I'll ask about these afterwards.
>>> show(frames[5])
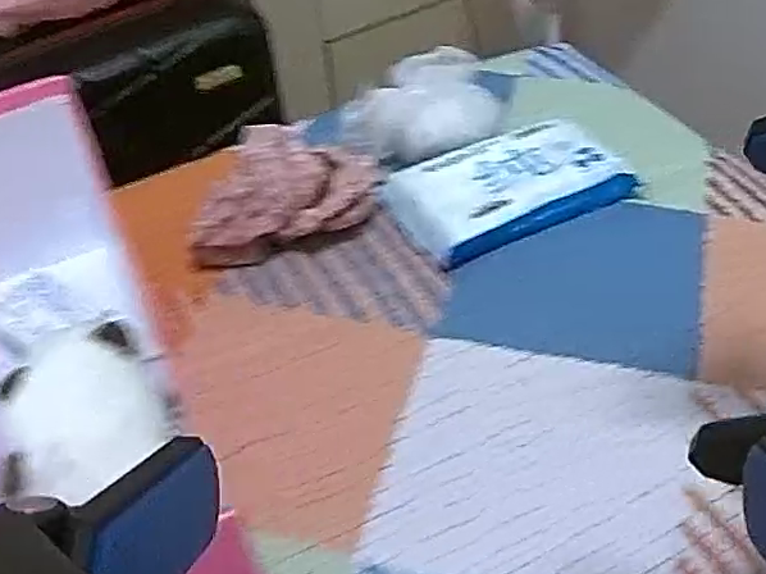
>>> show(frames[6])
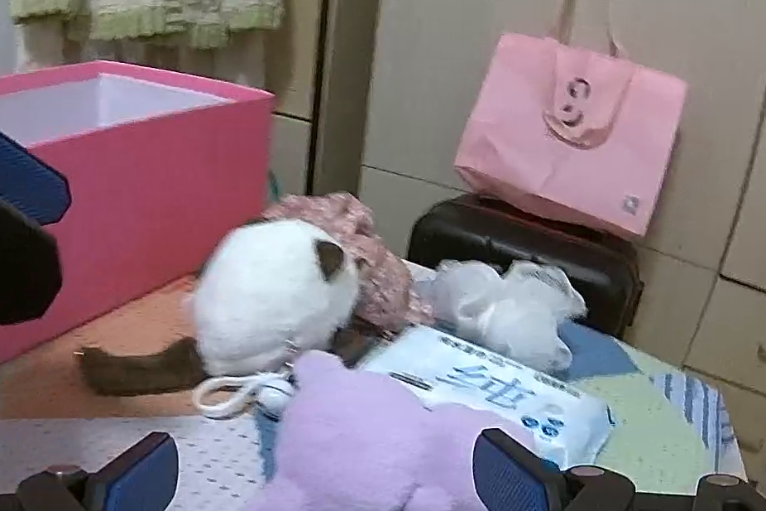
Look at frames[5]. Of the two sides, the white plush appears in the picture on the left.
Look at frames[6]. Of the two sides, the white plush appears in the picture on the left.
